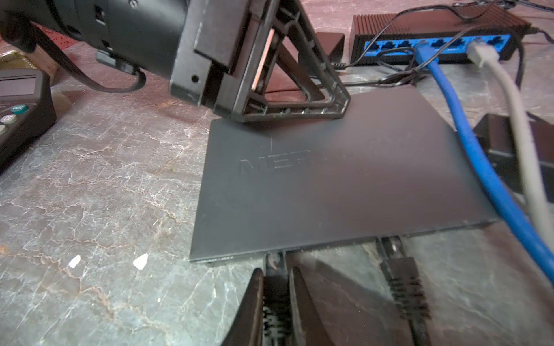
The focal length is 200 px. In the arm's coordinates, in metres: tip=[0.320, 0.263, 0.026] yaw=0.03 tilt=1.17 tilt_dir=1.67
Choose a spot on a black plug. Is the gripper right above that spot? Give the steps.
Black plug: pixel (275, 287)
Spot straight below the gripper: (271, 278)
Gap right in the image ≈ 0.003 m
Gap up in the image ≈ -0.004 m
Image right, in the arm's axes = (cos(yaw), sin(yaw)) = (cos(0.03), sin(0.03)) = (1.000, 0.030)
Image up, in the arm's axes = (-sin(yaw), cos(yaw)) = (-0.030, 1.000)
Move = gap right × image right + gap up × image up = 0.003 × (1.000, 0.030) + (-0.004) × (-0.030, 1.000) = (0.003, -0.004) m
Goal = tip + move = (0.320, 0.263) + (0.003, -0.004) = (0.323, 0.259) m
Distance to move = √(0.003² + (-0.004)²) = 0.005 m
Lined up (within 0.02 m)? 0.005 < 0.02, so yes
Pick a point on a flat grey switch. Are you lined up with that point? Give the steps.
Flat grey switch: pixel (329, 185)
Spot straight below the gripper: (271, 278)
Gap right in the image ≈ 0.035 m
Gap up in the image ≈ 0.043 m
Image right, in the arm's axes = (cos(yaw), sin(yaw)) = (cos(0.03), sin(0.03)) = (1.000, 0.030)
Image up, in the arm's axes = (-sin(yaw), cos(yaw)) = (-0.030, 1.000)
Move = gap right × image right + gap up × image up = 0.035 × (1.000, 0.030) + 0.043 × (-0.030, 1.000) = (0.034, 0.044) m
Goal = tip + move = (0.320, 0.263) + (0.034, 0.044) = (0.354, 0.307) m
Distance to move = √(0.034² + 0.044²) = 0.056 m
Lined up (within 0.02 m)? 0.056 ≥ 0.02, so no
